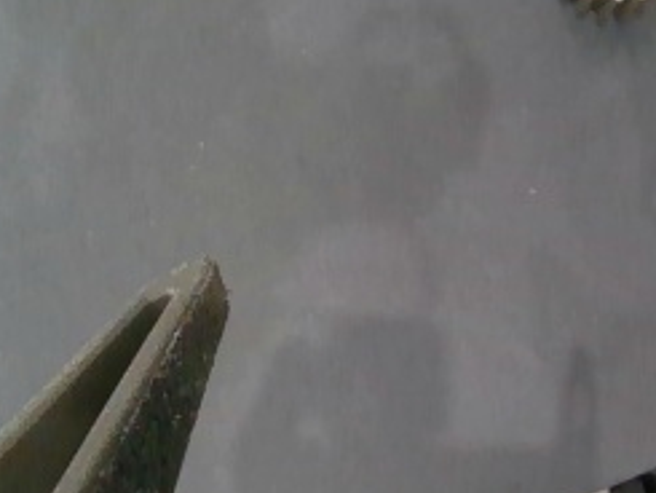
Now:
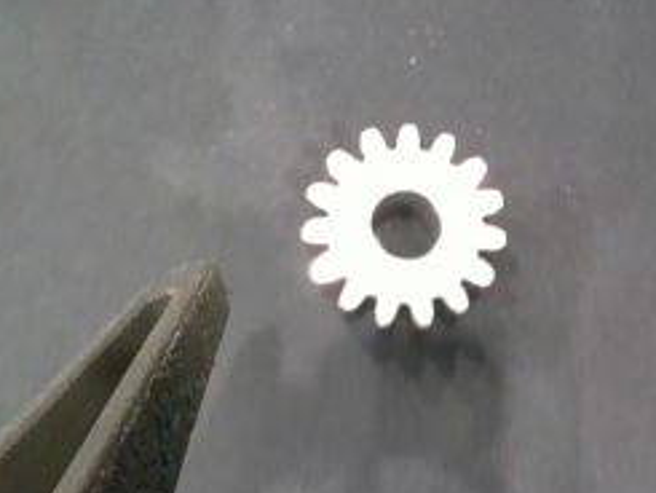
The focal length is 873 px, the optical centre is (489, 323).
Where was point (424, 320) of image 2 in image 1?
out of view
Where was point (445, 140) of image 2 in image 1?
out of view
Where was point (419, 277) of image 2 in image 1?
out of view
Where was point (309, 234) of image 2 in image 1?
out of view
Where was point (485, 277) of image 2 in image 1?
out of view
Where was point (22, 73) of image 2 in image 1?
out of view
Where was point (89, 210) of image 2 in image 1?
out of view
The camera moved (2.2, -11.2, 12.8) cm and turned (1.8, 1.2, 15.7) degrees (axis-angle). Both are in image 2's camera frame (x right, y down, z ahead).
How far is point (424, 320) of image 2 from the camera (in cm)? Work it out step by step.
Same point in image 1: out of view, so can't triangulate
Estimated depth: about 18.1 cm
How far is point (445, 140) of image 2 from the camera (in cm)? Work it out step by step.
Same point in image 1: out of view, so can't triangulate
Estimated depth: about 18.3 cm
